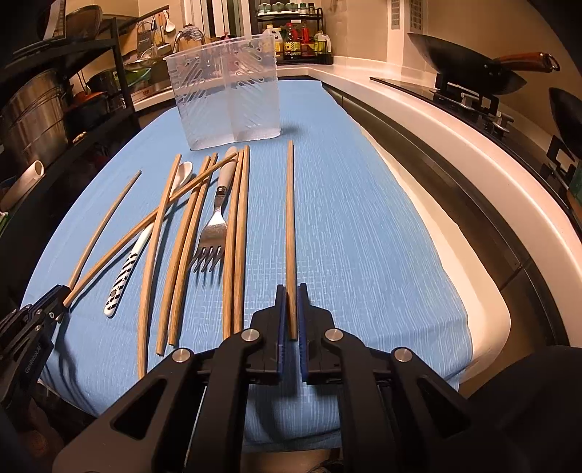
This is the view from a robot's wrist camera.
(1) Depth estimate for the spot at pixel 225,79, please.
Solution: Looking through the camera, the spot at pixel 225,79 is about 23.0 cm away.
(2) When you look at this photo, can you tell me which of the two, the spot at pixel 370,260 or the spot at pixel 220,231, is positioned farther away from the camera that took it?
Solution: Comparing how far the spot at pixel 370,260 and the spot at pixel 220,231 are from the camera, the farther is the spot at pixel 220,231.
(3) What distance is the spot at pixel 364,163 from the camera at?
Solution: Relative to the camera, the spot at pixel 364,163 sits at a depth of 23.4 cm.
